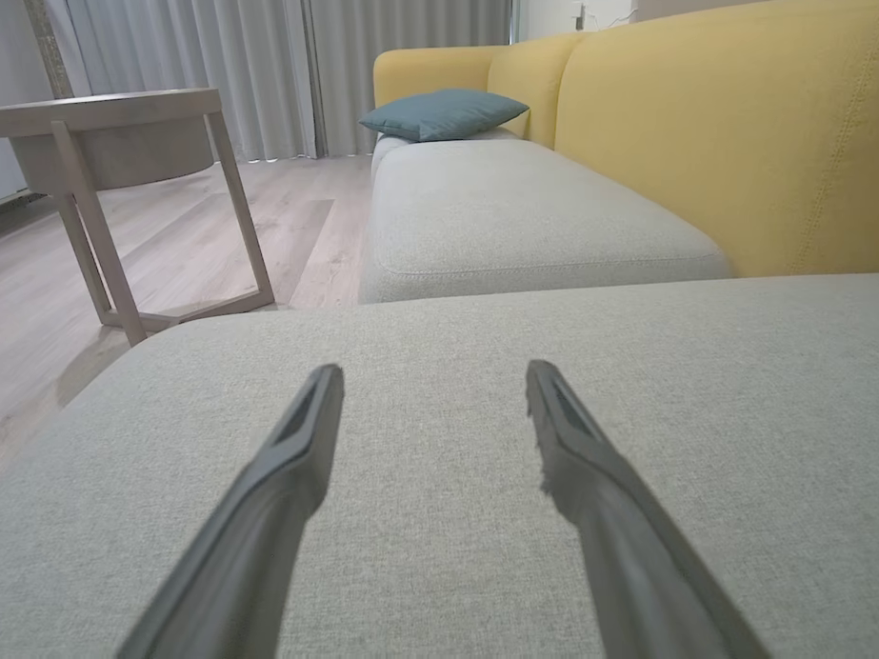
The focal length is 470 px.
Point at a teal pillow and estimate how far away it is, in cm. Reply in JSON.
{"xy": [447, 114], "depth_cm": 162.6}
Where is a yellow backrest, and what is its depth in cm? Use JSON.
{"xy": [810, 119], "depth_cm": 58.7}
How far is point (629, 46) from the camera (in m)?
1.084
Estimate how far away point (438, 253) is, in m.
0.678
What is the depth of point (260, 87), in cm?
333.3
